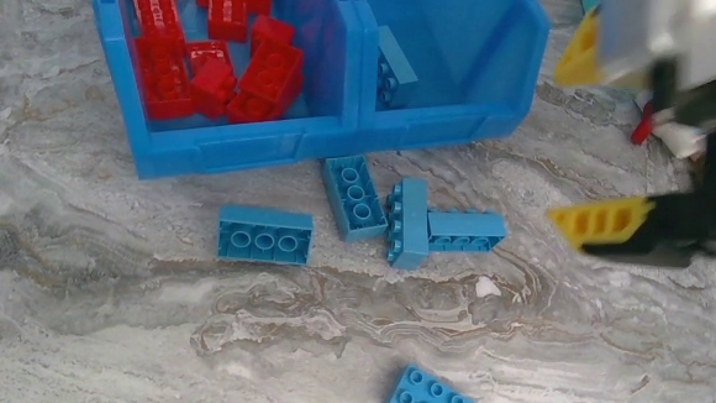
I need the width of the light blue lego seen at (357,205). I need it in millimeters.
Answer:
36
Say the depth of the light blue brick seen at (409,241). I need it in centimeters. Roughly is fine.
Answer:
35
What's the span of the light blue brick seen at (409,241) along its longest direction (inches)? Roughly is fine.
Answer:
3
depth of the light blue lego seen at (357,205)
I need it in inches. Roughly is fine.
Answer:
14
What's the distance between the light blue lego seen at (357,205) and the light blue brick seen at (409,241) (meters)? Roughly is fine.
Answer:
0.05
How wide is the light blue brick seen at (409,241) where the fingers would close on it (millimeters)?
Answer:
27
